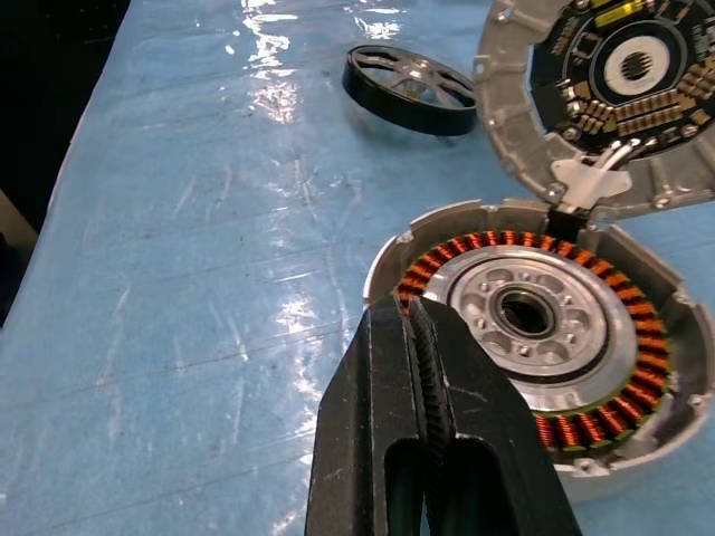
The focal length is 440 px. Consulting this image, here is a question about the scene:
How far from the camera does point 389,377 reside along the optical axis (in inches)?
2.72

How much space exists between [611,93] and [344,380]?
127 millimetres

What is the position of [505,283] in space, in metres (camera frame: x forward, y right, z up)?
(0.138, 0.049, -0.005)

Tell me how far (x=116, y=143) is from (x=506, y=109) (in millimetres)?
229

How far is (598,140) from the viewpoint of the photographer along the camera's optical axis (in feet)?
0.468

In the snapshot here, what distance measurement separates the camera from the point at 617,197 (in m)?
0.144

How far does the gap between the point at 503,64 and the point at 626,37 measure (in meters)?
0.035

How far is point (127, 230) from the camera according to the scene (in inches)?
8.23

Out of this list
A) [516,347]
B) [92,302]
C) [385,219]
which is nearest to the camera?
[516,347]

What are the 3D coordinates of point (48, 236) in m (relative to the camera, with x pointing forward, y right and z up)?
(0.208, -0.143, 0.015)

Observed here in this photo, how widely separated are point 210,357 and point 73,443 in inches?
1.90

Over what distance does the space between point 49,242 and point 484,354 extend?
209 millimetres

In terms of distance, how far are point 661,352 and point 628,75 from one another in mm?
83

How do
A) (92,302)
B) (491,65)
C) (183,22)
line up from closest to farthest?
(491,65)
(92,302)
(183,22)

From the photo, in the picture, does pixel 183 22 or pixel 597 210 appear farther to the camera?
pixel 183 22

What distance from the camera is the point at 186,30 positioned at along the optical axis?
0.408 m

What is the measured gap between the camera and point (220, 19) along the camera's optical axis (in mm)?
424

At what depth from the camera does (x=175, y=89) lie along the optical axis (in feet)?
1.040

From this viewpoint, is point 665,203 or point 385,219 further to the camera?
point 385,219

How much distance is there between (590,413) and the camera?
113 mm

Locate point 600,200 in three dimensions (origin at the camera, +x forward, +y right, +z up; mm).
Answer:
(147, 84, 23)

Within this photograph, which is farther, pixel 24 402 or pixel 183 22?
pixel 183 22

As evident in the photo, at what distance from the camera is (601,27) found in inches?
5.16
